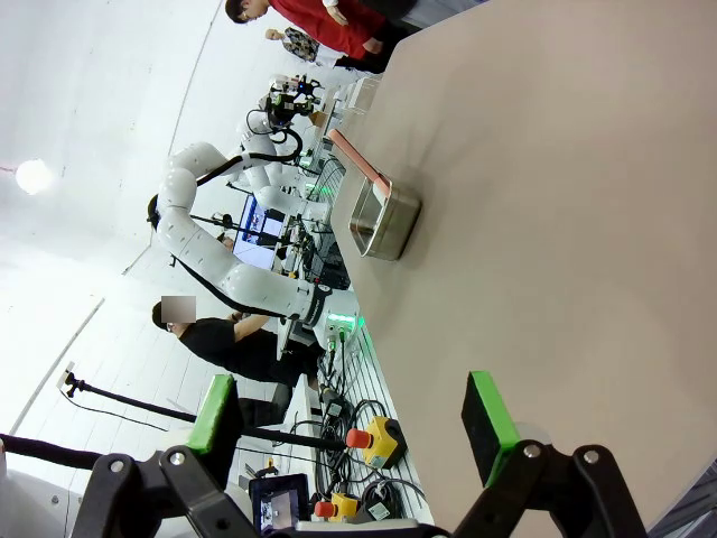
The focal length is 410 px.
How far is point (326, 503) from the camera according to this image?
799mm

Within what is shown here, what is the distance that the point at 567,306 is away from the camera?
28.5 cm

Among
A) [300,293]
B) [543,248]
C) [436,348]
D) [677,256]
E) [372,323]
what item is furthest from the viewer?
[300,293]

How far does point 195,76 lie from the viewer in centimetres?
406.4

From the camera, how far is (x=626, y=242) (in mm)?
241

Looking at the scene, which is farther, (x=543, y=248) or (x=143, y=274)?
(x=143, y=274)

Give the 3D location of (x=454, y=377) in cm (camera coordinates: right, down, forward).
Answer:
(9.7, 10.5, 40.4)

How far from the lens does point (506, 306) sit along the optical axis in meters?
0.36

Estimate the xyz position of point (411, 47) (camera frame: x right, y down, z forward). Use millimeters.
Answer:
(129, -578, 907)

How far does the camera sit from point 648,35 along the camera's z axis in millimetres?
232

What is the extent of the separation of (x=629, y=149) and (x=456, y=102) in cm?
37.3

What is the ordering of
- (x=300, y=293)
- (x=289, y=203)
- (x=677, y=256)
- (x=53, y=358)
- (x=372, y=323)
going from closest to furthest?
(x=677, y=256) → (x=372, y=323) → (x=300, y=293) → (x=289, y=203) → (x=53, y=358)

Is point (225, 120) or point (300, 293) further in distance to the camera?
point (225, 120)

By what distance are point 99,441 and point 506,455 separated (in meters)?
3.35

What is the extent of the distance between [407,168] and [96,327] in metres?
3.99

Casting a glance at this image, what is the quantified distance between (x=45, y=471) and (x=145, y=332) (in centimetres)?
209.6

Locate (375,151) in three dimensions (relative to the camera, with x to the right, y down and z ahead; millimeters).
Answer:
(36, -299, 943)

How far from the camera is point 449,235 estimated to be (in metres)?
0.50

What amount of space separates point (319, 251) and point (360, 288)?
1.50 metres

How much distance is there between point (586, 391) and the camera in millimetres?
243

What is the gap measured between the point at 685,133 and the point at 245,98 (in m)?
4.89

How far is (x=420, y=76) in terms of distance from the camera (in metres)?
0.78

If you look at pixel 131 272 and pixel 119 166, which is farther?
pixel 131 272
